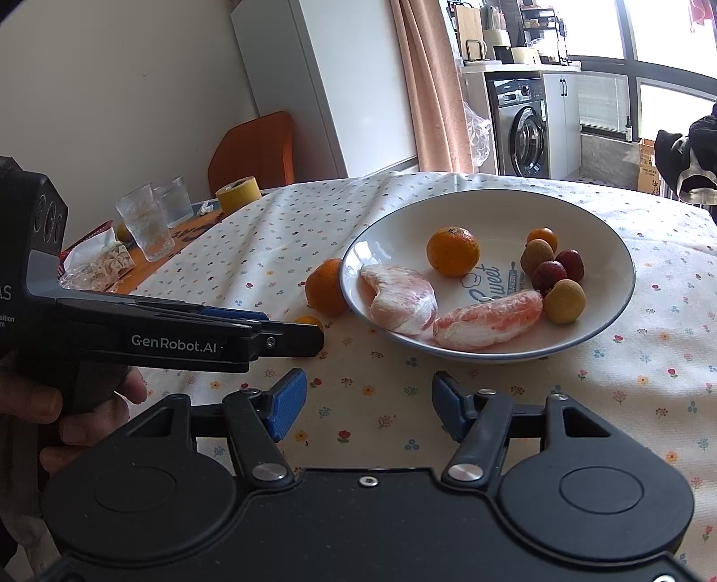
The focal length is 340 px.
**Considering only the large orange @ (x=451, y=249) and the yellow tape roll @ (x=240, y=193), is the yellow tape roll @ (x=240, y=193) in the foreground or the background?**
the background

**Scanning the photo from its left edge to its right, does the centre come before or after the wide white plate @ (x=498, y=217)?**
before

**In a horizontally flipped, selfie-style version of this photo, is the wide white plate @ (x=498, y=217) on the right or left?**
left

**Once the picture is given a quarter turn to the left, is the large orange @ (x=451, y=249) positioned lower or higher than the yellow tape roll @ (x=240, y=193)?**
higher

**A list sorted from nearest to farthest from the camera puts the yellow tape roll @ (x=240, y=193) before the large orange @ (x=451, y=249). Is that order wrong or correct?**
wrong

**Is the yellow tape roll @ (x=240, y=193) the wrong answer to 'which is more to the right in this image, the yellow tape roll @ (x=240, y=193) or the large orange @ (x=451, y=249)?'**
yes

